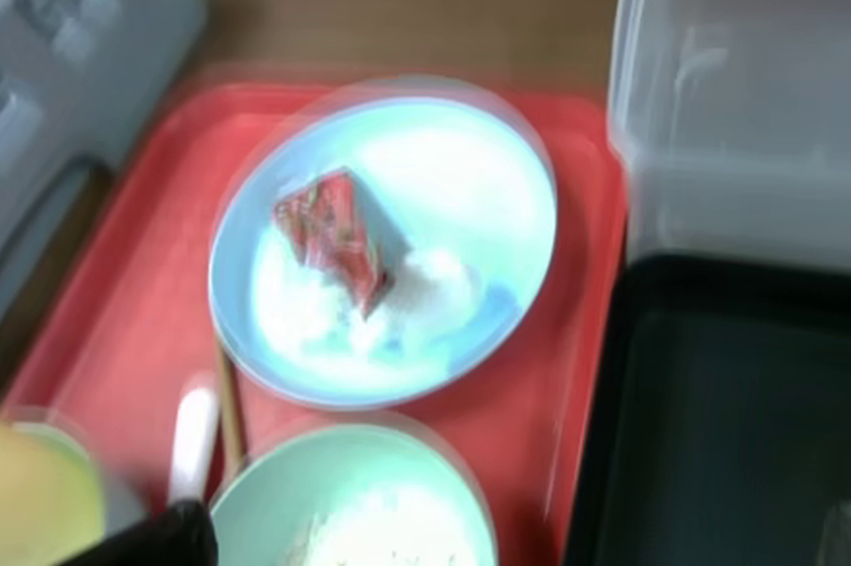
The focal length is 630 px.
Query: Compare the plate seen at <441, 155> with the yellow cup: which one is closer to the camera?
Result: the yellow cup
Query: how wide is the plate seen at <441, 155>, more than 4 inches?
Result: yes
